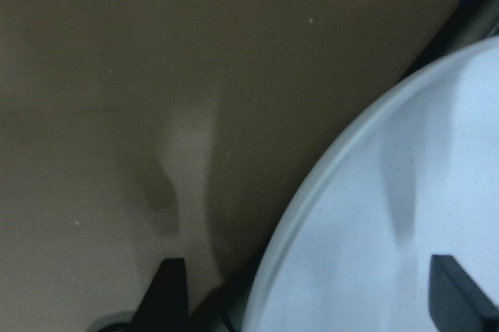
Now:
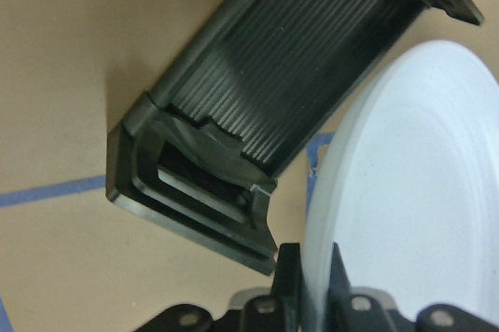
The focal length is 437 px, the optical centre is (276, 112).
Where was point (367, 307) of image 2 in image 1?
on the gripper
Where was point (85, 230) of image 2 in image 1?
out of view
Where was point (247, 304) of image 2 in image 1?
on the gripper
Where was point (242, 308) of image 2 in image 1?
on the gripper
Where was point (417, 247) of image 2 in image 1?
out of view
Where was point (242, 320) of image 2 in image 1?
on the gripper
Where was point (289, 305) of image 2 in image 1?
on the gripper
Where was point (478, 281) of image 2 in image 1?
out of view
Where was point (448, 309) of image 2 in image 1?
on the gripper
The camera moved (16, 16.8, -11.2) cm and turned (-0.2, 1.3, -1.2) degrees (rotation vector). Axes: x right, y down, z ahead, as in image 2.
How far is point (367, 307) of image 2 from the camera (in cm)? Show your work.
In image 1: it moves with the camera, so can't triangulate
Depth ≈ 10.7 cm
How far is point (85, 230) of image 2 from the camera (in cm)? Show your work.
In image 1: out of view, so can't triangulate
Depth ≈ 32.3 cm
